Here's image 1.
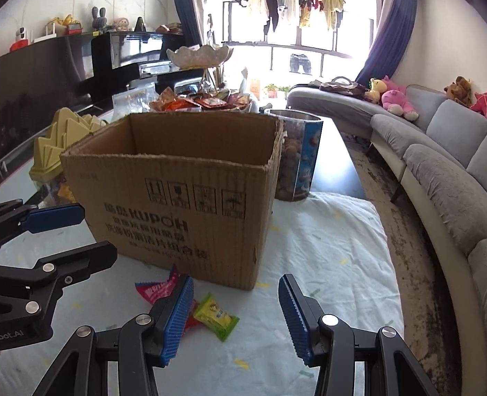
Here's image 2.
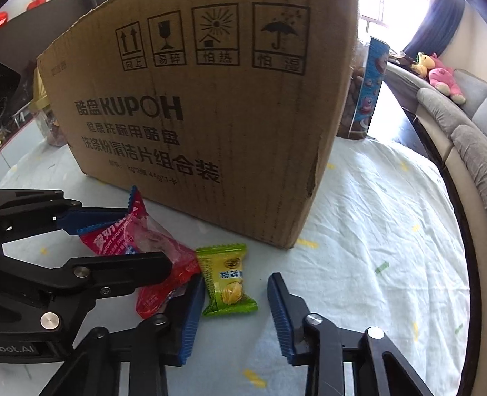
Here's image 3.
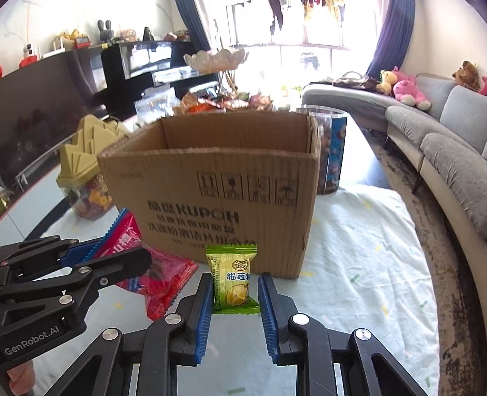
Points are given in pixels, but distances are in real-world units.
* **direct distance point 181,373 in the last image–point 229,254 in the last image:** 6 inches
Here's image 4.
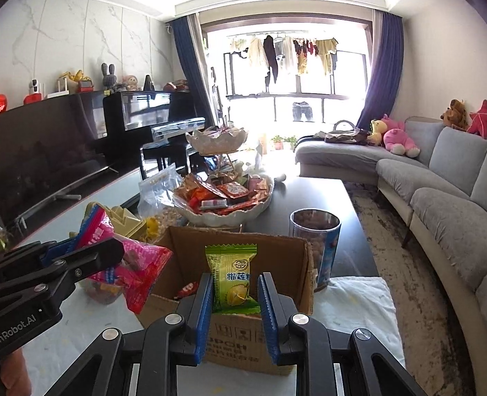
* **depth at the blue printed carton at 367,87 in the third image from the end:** 7 inches
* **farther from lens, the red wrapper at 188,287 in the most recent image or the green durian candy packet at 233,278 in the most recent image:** The red wrapper
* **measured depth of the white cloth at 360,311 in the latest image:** 12 inches
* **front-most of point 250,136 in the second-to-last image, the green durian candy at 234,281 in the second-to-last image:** The green durian candy at 234,281 in the second-to-last image
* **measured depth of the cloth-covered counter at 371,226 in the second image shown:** 6 inches
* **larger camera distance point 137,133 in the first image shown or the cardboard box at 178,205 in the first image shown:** Point 137,133 in the first image shown
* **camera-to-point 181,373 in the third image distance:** 6 inches
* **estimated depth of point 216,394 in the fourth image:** 8 inches
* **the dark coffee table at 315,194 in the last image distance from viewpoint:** 32 inches
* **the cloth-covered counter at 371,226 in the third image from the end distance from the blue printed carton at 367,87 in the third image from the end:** 6 inches
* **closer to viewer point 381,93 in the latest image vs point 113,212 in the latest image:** Point 113,212 in the latest image
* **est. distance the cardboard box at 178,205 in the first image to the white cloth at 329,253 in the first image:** 8 inches
